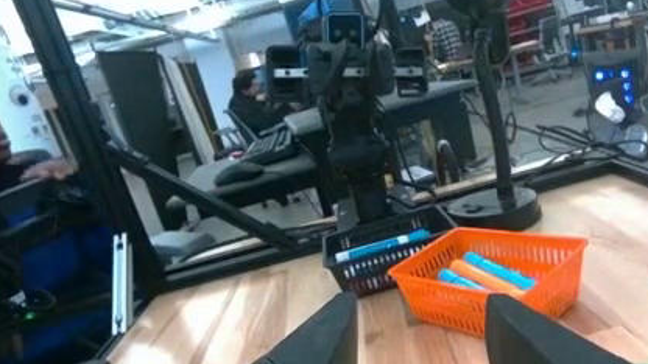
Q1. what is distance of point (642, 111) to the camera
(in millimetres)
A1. 3200 mm

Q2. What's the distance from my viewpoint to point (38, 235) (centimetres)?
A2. 81.1 cm

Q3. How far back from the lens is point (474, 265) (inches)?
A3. 19.0 in

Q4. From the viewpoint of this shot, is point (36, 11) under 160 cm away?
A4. Yes

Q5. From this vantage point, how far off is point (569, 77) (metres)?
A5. 4.060 m

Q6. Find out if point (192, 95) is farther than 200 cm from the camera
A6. Yes

